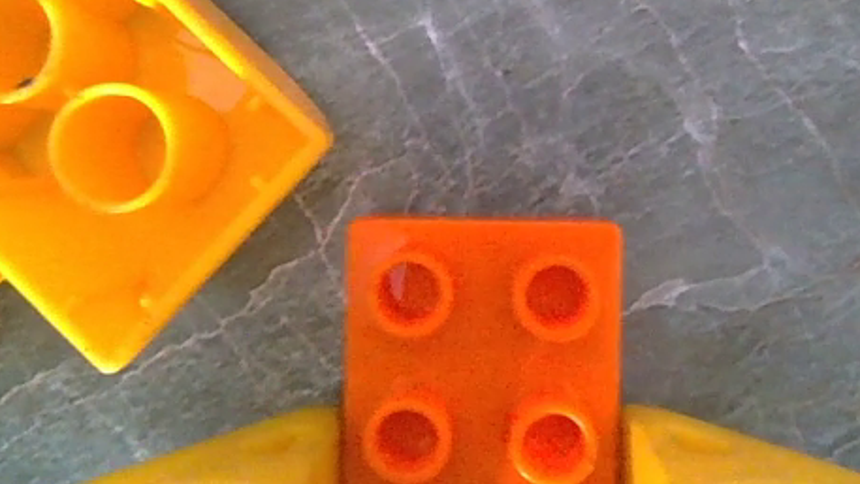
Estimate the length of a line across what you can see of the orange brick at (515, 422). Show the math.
Physical span ≈ 3.1 cm
Opposite edges: (345, 420), (618, 424)
Apparent span = √((618 - 345)² + (424 - 420)²) = 273 px
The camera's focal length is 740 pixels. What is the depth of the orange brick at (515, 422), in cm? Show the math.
Depth = focal length · physical span / apparent span = 740 · 3.1 / 273 = 8.4 cm
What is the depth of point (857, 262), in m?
0.09
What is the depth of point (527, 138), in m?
0.09
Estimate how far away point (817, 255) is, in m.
0.09
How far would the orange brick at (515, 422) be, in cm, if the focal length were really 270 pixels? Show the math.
Depth = focal length · physical span / apparent span = 270 · 3.1 / 273 = 3.1 cm
